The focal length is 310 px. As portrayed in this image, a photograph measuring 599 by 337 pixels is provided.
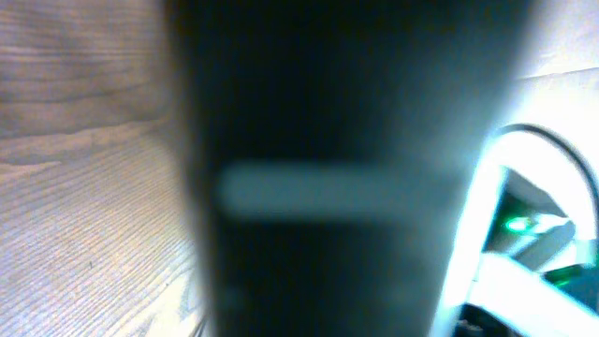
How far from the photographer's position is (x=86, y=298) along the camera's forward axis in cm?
25.3

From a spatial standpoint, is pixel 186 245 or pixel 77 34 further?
pixel 186 245

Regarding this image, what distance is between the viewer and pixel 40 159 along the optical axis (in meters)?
0.23

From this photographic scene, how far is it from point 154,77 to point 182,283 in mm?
248

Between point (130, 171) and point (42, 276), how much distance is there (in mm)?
116

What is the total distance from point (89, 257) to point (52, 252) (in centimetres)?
3.1

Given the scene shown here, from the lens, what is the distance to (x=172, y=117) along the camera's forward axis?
1.228ft

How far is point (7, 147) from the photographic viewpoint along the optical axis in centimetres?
20.8

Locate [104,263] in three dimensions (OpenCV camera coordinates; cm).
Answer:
(-17.8, 8.5, 27.1)

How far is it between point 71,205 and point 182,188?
14.3 centimetres

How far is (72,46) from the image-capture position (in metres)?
0.26

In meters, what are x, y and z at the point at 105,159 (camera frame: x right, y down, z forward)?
(-0.182, -0.009, 0.280)

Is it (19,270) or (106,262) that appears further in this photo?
(106,262)

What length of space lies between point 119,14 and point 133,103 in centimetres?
9.0

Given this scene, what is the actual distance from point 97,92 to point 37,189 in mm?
101

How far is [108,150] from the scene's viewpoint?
11.18 inches

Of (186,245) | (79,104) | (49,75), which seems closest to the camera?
(49,75)

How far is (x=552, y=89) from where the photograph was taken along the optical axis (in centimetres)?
66.3

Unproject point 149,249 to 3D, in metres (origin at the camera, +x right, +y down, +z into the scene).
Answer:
(-0.163, 0.086, 0.323)

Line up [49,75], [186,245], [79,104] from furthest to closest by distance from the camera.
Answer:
[186,245], [79,104], [49,75]

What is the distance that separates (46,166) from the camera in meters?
0.23

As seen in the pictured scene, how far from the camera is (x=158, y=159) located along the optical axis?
1.135 ft

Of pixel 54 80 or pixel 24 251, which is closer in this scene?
pixel 24 251
